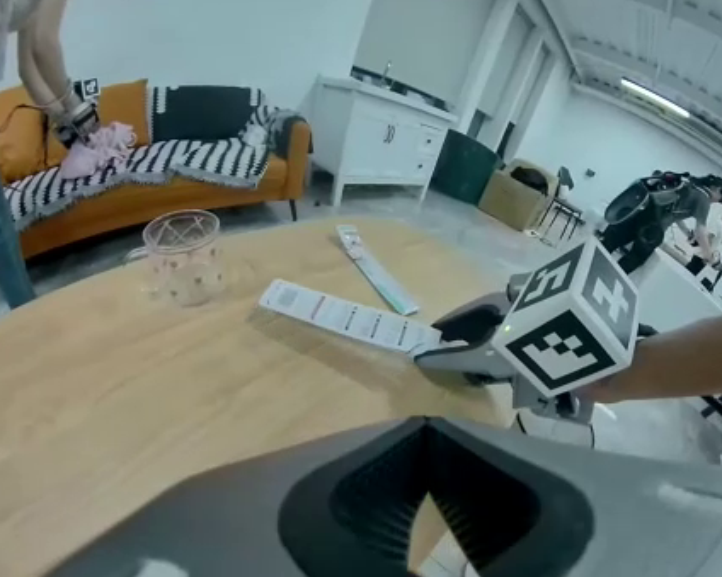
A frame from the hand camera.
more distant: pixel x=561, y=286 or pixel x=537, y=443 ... pixel x=561, y=286
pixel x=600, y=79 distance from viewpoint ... 2.56 meters
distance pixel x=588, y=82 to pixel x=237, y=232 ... 6.01 meters
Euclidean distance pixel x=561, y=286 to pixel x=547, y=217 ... 4.09 meters
